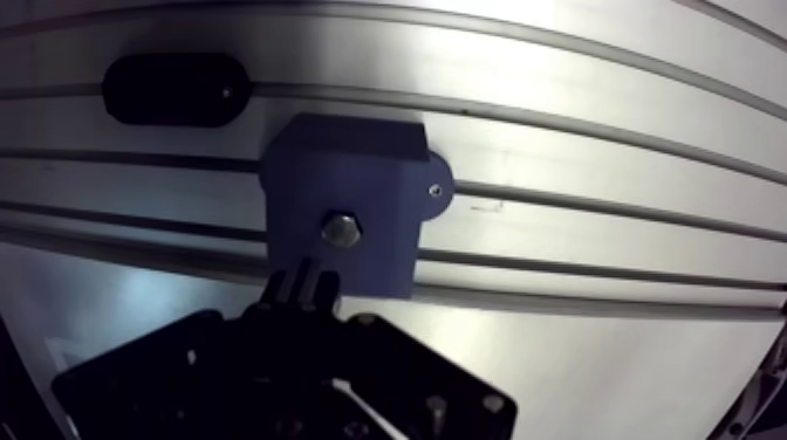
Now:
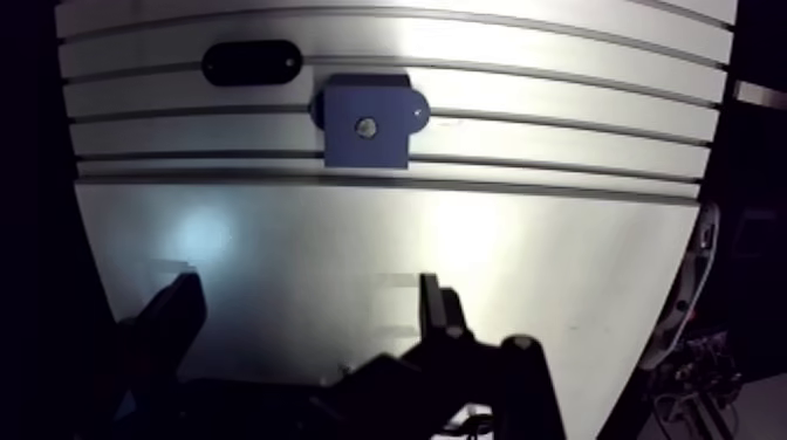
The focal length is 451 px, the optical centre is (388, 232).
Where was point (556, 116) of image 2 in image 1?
[639, 203]
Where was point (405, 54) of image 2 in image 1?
[420, 89]
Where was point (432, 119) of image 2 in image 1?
[458, 199]
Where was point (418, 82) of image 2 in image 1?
[439, 138]
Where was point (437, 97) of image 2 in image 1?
[467, 165]
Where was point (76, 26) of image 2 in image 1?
out of view
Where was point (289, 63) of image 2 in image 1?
[228, 94]
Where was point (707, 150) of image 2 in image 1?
out of view
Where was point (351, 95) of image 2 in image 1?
[318, 166]
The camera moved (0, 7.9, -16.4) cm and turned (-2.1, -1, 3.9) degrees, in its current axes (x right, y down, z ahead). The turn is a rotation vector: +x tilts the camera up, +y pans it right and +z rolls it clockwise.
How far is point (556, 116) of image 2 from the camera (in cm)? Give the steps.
Same point in image 1: (639, 203)
Lens distortion: too large to triangulate
Depth by eye ≈ 43.6 cm
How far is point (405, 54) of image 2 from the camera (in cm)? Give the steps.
Same point in image 1: (420, 89)
Lens distortion: too large to triangulate
Depth by eye ≈ 41.0 cm
